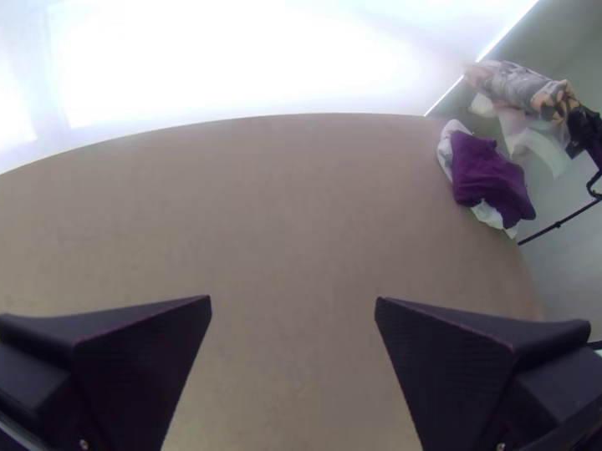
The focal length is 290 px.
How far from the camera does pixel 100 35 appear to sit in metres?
0.346

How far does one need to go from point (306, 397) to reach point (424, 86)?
1030 millimetres

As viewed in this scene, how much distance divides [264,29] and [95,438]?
675 millimetres

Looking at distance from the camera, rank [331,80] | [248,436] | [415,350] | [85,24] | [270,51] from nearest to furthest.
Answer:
[415,350] → [248,436] → [85,24] → [270,51] → [331,80]

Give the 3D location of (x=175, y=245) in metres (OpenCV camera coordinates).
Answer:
(-0.148, 0.023, 0.316)

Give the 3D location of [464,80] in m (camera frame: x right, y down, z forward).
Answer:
(0.652, -0.576, 0.906)

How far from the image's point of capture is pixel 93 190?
0.978 ft

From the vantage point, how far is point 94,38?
0.342 meters

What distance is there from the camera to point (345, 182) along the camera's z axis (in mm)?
463

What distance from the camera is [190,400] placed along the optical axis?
0.248 meters

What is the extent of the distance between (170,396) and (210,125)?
1.335ft

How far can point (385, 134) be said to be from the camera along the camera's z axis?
573 millimetres

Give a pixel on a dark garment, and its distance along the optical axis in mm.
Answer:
(487,177), 558 mm

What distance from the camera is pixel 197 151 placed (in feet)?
1.252

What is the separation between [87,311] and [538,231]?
156.6 cm

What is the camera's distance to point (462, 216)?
0.567 meters

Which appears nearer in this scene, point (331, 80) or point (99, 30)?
point (99, 30)

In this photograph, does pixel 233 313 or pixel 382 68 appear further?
pixel 382 68
